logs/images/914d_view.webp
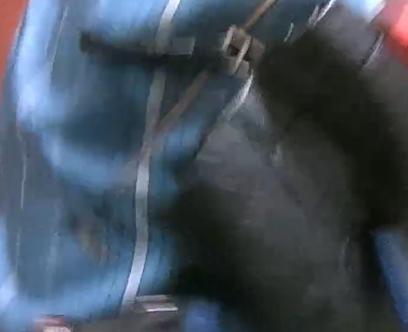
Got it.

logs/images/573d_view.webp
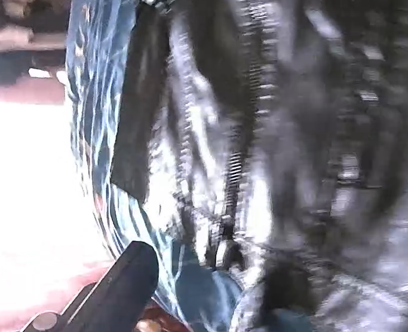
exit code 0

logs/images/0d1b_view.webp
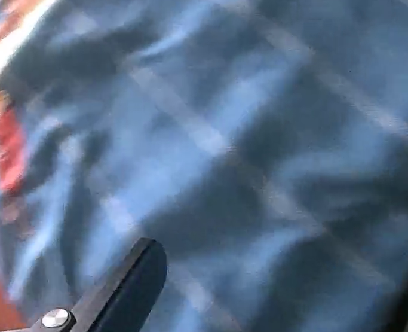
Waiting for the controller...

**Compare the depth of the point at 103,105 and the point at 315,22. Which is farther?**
the point at 103,105

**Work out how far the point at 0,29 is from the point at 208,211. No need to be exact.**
11in

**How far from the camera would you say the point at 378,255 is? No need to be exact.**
7in

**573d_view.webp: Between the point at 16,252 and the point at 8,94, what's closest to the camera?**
the point at 8,94

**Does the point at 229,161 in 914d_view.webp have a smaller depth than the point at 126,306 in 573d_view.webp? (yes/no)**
no

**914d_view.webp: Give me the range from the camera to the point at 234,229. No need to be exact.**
5in

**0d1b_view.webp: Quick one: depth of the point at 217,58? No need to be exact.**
8in

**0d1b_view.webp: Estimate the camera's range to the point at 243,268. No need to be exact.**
8in

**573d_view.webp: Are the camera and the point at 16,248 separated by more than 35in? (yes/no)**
yes

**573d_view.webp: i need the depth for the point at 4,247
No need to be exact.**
72in

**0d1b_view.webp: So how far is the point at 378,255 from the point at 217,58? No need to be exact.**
6in

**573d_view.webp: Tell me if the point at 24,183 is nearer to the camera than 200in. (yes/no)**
yes

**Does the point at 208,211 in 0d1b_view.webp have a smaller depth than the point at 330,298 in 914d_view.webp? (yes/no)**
no

